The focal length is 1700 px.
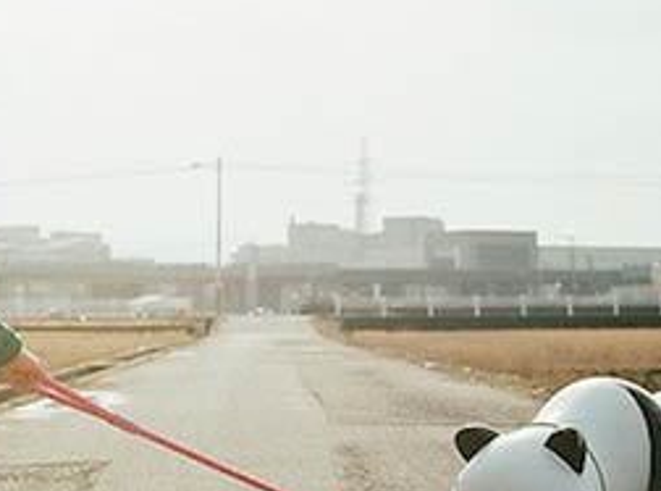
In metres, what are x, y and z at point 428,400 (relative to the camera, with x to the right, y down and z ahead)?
(1.22, 1.92, 21.03)

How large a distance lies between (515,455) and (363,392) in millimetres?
17595

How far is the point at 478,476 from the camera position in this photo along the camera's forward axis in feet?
18.0

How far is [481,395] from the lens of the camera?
22.5 m

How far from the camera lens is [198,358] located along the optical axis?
127 ft

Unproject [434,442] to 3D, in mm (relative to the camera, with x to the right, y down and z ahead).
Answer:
(879, 1672, 14383)

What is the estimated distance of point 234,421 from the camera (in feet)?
55.9

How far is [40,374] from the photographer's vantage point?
174 inches

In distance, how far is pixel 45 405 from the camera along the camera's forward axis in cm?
1995

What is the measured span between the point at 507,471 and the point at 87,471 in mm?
6822

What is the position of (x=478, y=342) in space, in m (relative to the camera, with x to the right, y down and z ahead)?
(4.51, 2.96, 51.77)

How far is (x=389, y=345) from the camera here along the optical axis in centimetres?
5105

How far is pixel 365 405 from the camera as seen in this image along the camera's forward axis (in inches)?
782

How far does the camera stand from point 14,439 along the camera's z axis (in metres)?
14.7
